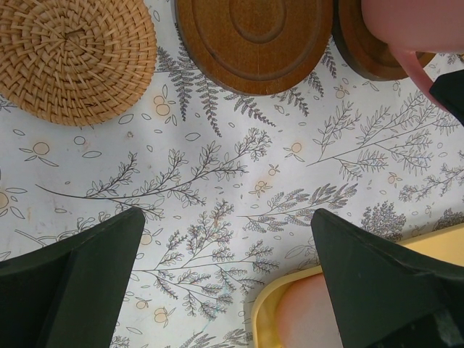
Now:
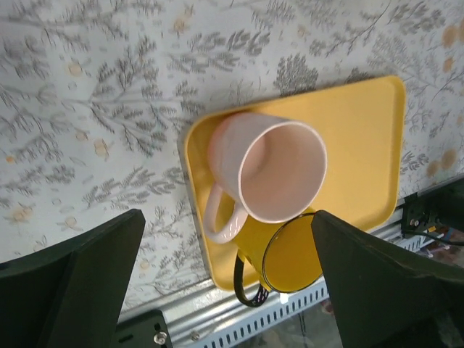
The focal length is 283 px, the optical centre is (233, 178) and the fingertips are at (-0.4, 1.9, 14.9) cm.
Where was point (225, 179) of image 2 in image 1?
out of view
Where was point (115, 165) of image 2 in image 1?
[174, 331]
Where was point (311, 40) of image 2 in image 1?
[402, 186]
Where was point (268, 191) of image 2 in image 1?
out of view
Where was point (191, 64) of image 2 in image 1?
[269, 223]
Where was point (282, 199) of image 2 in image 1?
out of view
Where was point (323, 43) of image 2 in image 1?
[415, 187]
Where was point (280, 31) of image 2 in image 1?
[369, 180]
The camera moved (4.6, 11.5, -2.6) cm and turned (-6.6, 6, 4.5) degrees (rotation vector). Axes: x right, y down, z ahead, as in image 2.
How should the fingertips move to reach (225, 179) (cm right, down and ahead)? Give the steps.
Match in image 1: out of view, so can't triangulate
Depth by eye ≈ 24.1 cm
Right of the camera = (x − centre x) × depth / focal length = (225 − 233) × 24.1 / 283 = -0.7 cm
Down from the camera = (y − centre y) × depth / focal length = (179 − 178) × 24.1 / 283 = 0.1 cm
From the fingertips = (right, down, depth) − fingertips = (-0.7, 0.1, 24.1) − (-0.4, 1.9, 14.9) = (-0.3, -1.8, 9.2) cm
Between the fingers? no
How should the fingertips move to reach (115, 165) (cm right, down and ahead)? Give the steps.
Match in image 1: (174, 331)
Lens distortion: small
With the camera's turn undone = (174, 331) rotated by (6.6, -6, -4.5) degrees = (157, 299)
Parallax in y = 299 − 165 = 134 px
Pixels from centre = 299 − 178 = 121 px
Depth = (focal length × move down − pixels from centre × move ahead) / parallax = (283 × 11.5 − 121 × (-2.6)) / 134 = (3254.5 − (-314.6)) / 134 = 3569.1 / 134 = 26.6 cm
Right of the camera = (x − centre x) × depth / focal length = (115 − 233) × 26.6 / 283 = -11.1 cm
Down from the camera = (y − centre y) × depth / focal length = (165 − 178) × 26.6 / 283 = -1.2 cm
From the fingertips = (right, down, depth) − fingertips = (-11.1, -1.2, 26.6) − (-0.4, 1.9, 14.9) = (-10.7, -3.1, 11.7) cm
Between the fingers? no
